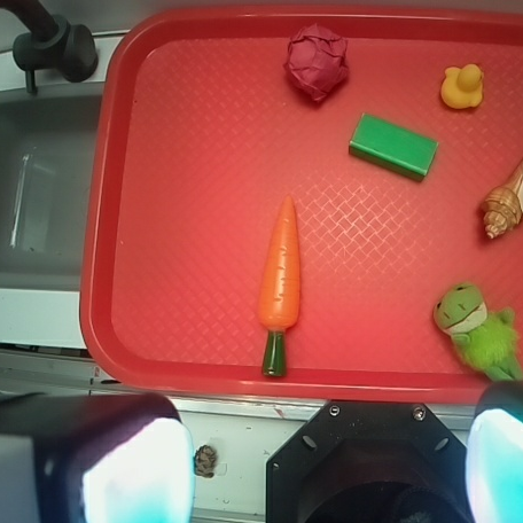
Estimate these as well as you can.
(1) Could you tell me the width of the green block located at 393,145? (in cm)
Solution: Approximately 3.2 cm
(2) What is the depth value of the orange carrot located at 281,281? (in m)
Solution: Approximately 0.274 m
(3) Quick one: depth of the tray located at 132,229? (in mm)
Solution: Approximately 301 mm
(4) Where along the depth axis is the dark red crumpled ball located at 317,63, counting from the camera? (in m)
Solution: Approximately 0.269 m
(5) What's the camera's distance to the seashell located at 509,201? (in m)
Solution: Approximately 0.258 m
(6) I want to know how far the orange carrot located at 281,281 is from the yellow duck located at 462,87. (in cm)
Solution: Approximately 20.1 cm
